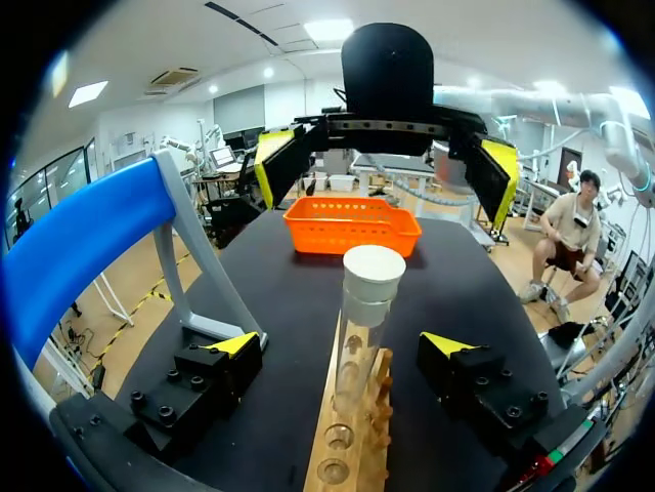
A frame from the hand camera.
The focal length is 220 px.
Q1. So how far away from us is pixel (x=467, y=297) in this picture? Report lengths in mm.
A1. 358

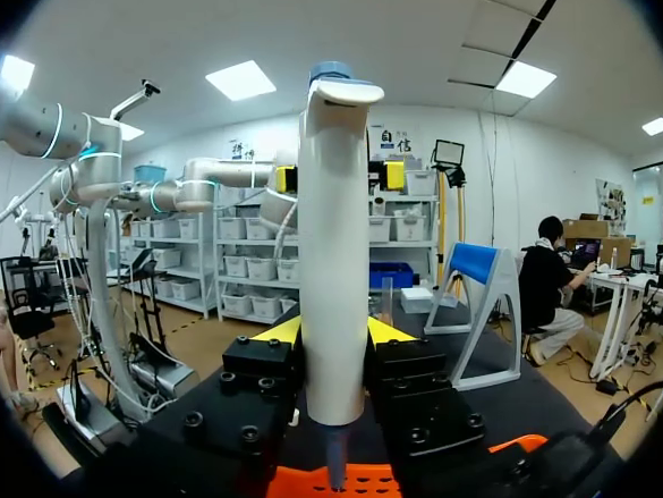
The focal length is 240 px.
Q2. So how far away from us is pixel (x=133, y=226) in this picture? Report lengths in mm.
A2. 2950

